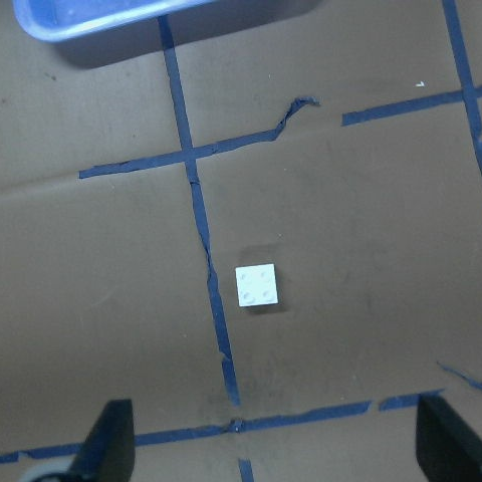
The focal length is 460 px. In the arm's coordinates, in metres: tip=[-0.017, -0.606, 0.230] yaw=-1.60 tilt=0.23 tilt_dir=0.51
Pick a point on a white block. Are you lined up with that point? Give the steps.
White block: at (254, 280)
Where the gripper would land: (287, 337)
Error right in the picture ≈ -0.024 m
Error up in the picture ≈ 0.048 m
Picture right, in the arm's axes = (cos(yaw), sin(yaw)) = (cos(-1.60), sin(-1.60)) = (-0.029, -1.000)
Picture up, in the arm's axes = (-sin(yaw), cos(yaw)) = (1.000, -0.029)
Move = error right × picture right + error up × picture up = -0.024 × (-0.029, -1.000) + 0.048 × (1.000, -0.029) = (0.049, 0.023) m
Target = tip + move = (-0.017, -0.606) + (0.049, 0.023) = (0.032, -0.583) m
Length of the move = √(0.049² + 0.023²) = 0.054 m
Lined up (within 0.02 m)? 0.054 ≥ 0.02, so no
